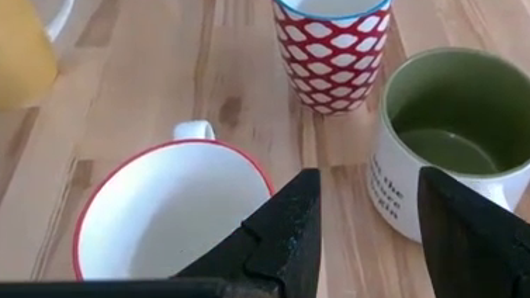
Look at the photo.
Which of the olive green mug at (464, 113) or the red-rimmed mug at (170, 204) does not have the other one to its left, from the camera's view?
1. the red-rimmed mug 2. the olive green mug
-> 1.
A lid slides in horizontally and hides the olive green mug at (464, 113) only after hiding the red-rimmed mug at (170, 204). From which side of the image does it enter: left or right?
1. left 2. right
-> 1.
